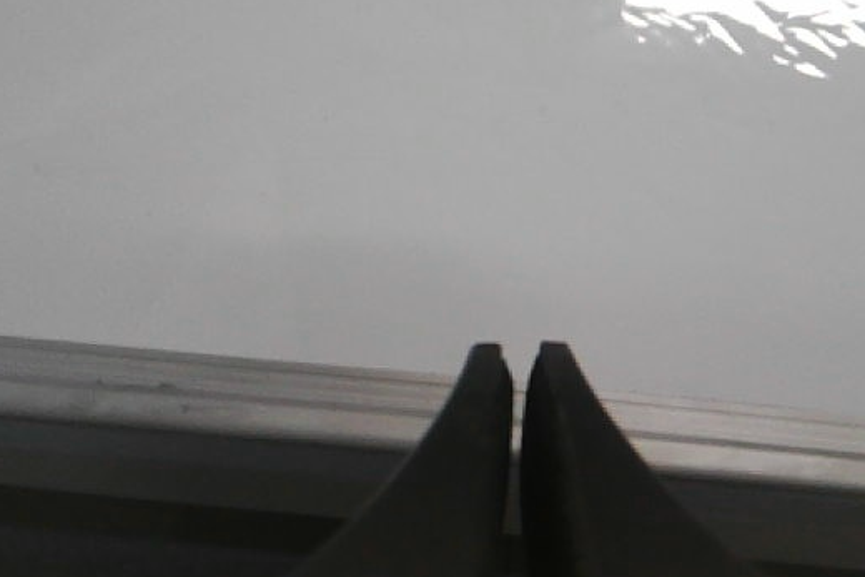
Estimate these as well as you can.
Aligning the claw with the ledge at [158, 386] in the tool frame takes 9.5cm left and 5.9cm down.
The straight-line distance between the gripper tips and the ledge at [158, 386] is 14.2cm.
